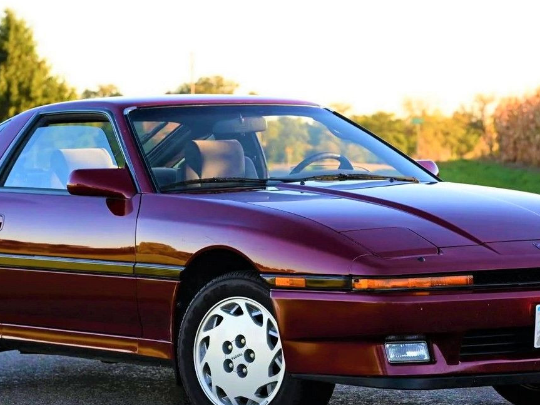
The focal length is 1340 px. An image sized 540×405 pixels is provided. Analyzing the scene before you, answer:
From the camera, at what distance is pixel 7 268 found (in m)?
6.53

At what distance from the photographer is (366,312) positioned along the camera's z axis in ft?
16.1

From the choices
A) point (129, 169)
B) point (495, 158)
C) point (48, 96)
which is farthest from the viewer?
point (48, 96)

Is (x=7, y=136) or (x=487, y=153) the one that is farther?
(x=487, y=153)

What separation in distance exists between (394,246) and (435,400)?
1575mm

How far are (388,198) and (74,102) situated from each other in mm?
1930

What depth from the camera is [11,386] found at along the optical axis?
281 inches

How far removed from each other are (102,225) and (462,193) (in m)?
1.61

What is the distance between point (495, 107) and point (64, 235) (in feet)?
116

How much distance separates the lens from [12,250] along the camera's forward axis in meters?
6.49

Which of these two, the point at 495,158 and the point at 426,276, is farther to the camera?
the point at 495,158

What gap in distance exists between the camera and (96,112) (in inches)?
258

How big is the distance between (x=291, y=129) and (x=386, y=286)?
204cm

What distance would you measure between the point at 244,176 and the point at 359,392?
4.16ft

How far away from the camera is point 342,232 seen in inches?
201

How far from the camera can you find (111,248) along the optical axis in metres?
5.93

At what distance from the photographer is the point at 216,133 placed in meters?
6.41

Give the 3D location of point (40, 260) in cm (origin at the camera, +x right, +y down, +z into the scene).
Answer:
(-108, 27, 631)

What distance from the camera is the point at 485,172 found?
1363 inches

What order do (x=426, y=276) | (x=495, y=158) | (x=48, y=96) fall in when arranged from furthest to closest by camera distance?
(x=48, y=96), (x=495, y=158), (x=426, y=276)

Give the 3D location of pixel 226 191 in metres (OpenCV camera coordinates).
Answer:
(-0.19, -0.05, 5.94)

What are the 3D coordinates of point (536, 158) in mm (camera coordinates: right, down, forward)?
(6993, -1149, 35129)

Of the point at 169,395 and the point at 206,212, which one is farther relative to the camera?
the point at 169,395
